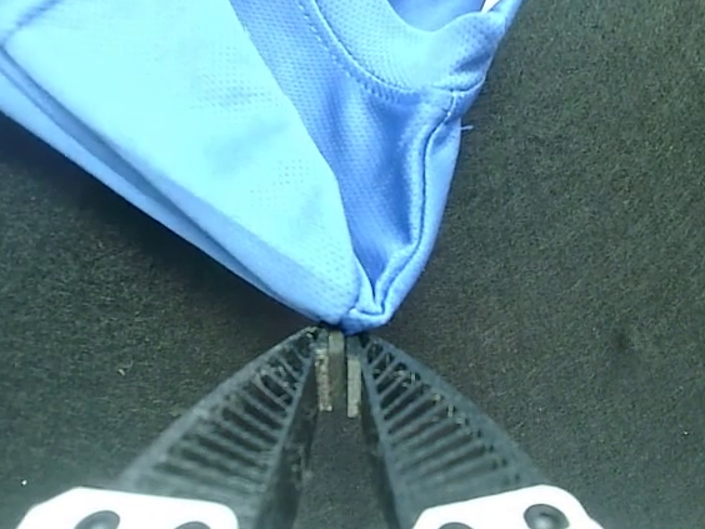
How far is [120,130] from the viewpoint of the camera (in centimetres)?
14.0

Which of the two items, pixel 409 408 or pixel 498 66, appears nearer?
pixel 409 408

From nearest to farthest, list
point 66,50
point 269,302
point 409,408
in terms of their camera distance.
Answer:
point 409,408, point 66,50, point 269,302

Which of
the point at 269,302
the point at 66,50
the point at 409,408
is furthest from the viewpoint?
the point at 269,302

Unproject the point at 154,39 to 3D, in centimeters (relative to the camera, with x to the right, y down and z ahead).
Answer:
(-5.1, -5.9, 14.7)

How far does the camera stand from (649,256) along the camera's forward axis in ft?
0.704

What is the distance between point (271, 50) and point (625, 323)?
160mm

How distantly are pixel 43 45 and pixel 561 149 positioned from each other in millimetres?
165

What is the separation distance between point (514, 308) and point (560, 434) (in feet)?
0.168

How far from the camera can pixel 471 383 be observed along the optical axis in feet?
0.661

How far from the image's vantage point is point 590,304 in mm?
210

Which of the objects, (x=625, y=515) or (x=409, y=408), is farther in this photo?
(x=625, y=515)

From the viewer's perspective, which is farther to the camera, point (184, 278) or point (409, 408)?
point (184, 278)

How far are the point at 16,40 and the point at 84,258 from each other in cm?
6.2

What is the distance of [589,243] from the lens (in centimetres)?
20.8

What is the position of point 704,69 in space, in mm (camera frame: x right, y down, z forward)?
(135, -75, 215)

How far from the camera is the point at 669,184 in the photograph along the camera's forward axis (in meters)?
0.215

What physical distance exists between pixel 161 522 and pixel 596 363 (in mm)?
180

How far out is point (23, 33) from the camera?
0.140 m

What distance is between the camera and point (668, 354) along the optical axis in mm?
220

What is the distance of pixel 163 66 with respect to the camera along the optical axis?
0.481ft

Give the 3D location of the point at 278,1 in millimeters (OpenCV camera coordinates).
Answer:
(-21, -75, 161)

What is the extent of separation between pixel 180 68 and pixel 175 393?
96mm
